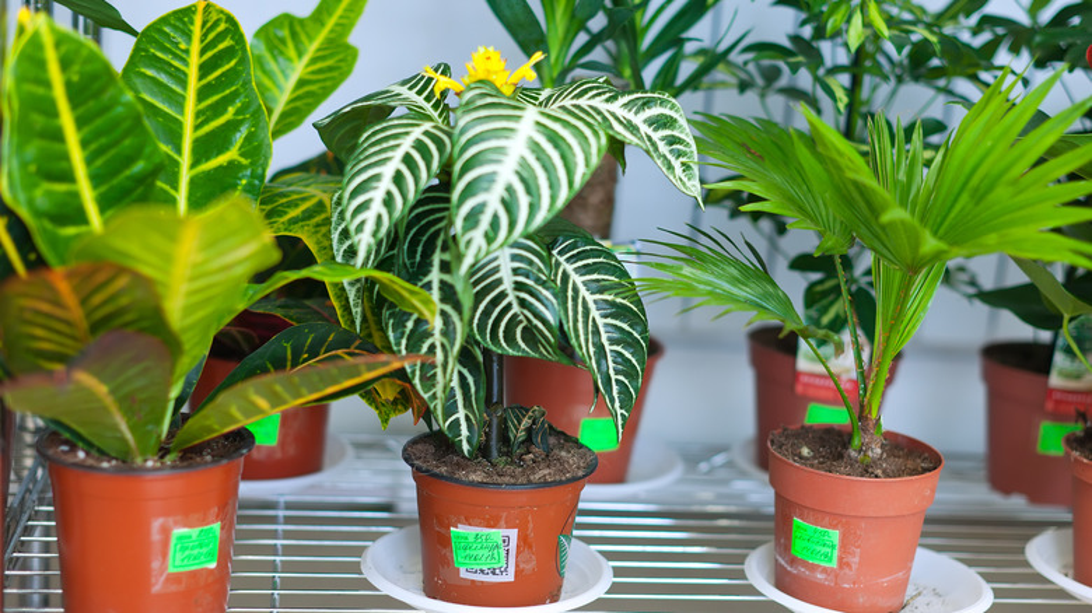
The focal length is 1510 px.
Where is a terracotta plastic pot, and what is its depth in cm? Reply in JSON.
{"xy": [494, 539], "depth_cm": 89.9}
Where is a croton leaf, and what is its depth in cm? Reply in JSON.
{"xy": [286, 392], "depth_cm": 80.5}
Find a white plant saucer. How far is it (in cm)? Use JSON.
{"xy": [303, 480], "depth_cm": 112.0}
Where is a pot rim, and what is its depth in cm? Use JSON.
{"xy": [146, 470], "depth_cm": 81.6}
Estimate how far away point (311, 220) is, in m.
0.946
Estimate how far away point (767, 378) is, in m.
1.228
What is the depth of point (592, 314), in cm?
88.5
